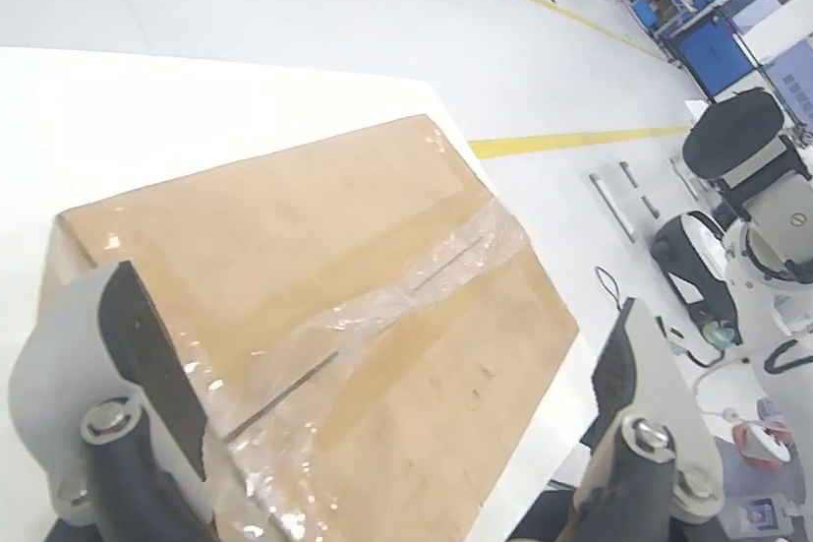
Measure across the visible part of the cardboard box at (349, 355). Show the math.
Actual span: about 23.3 cm
Endpoints: (210, 170), (474, 519)
Apparent span = sqrt((474 - 210)^2 + (519 - 170)^2) = 438 px
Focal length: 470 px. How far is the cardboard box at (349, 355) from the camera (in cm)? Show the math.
Depth = focal length * actual span / apparent span = 470 * 23.3 / 438 = 25.0 cm
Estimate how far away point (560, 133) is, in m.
3.02
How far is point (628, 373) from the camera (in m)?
0.10
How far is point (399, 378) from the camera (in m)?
0.26
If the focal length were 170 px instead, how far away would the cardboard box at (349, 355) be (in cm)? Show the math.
Depth = focal length * actual span / apparent span = 170 * 23.3 / 438 = 9.0 cm
